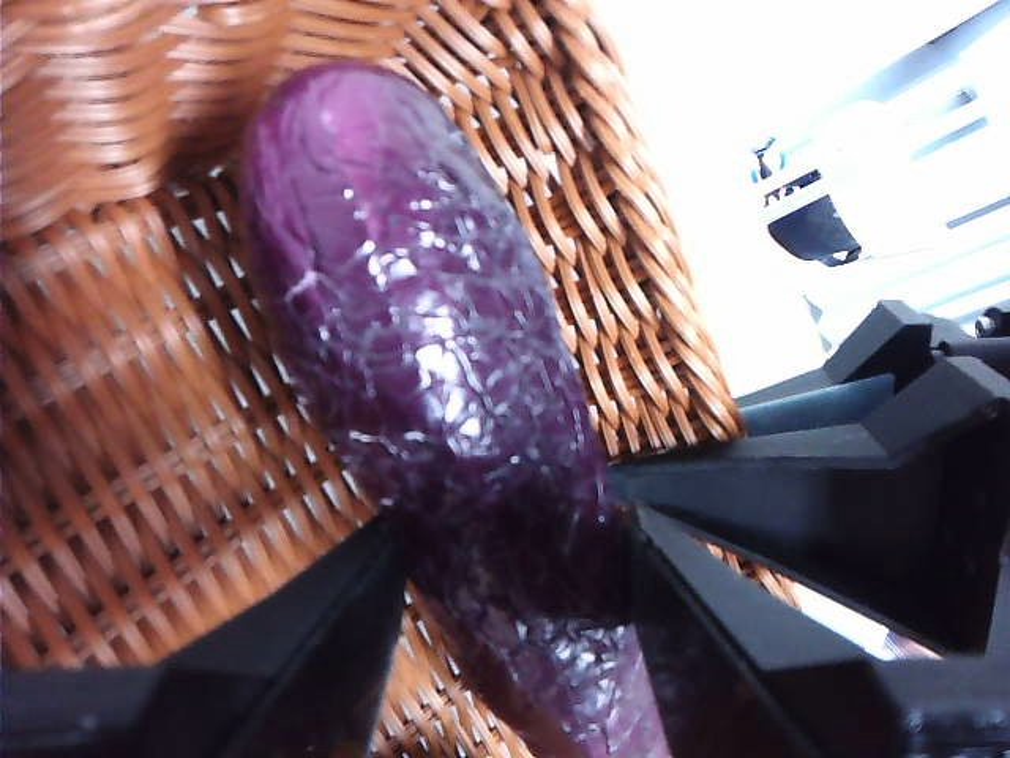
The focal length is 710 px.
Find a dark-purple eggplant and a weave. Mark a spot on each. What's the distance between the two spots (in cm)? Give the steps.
Dark-purple eggplant: at (426, 346), depth ≈ 9.9 cm
Weave: at (142, 458), depth ≈ 15.1 cm
Difference across the image ≈ 6.9 cm
Depth difference = 15.1 - 9.9 = 5.2 cm
Distance = √(difference across the image² + depth difference²) = √(6.9² + 5.2²) = 8.6 cm
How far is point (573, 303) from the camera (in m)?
0.182
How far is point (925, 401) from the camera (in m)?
0.147
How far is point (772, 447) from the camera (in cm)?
16.4
